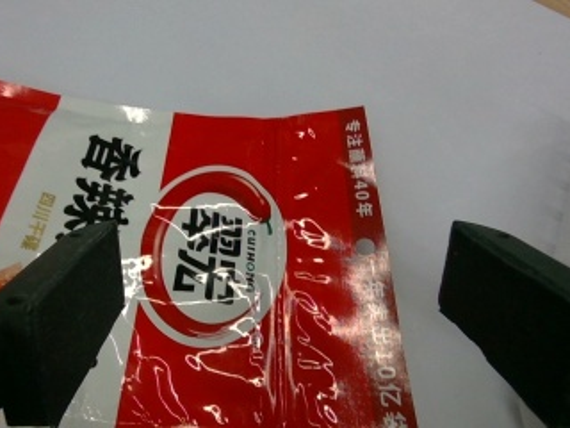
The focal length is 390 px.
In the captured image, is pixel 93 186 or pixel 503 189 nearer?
pixel 93 186

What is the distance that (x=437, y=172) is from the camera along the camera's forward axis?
22.4 centimetres

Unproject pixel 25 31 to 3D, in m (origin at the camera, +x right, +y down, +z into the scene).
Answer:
(-0.153, -0.108, 0.213)

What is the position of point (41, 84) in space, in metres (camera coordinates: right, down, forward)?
(-0.131, -0.070, 0.196)

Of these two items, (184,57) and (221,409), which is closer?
(221,409)

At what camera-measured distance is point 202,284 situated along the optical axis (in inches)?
6.16

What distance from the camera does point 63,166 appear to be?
164mm

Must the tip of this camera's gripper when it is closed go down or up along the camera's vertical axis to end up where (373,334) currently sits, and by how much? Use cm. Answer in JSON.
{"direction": "down", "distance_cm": 3.9}

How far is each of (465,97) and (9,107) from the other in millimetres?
266

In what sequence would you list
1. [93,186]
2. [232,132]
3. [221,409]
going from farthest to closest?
[232,132] > [93,186] > [221,409]

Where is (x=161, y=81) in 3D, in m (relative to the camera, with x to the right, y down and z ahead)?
(-0.071, -0.076, 0.215)

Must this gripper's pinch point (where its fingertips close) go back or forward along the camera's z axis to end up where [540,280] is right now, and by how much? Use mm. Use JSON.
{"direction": "back", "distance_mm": 42}

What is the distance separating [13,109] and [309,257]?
0.153 meters

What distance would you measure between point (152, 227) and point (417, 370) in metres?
0.127

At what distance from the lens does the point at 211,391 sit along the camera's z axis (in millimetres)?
136

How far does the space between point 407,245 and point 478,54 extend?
0.182 metres

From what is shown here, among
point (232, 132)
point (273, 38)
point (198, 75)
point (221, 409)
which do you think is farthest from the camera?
point (273, 38)

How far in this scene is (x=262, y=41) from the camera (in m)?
0.251

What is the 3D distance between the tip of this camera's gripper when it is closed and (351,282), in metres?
0.060

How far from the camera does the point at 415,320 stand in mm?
176

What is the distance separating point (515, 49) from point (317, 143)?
0.691 feet

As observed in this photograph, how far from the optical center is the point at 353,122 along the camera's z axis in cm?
20.1

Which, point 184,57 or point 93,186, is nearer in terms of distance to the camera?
point 93,186

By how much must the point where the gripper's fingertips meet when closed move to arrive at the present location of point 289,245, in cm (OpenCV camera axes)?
(0.4, 0.7, 5.7)

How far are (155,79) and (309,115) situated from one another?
0.090 m

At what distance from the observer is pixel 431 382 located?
6.42 inches

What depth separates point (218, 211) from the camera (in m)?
0.176
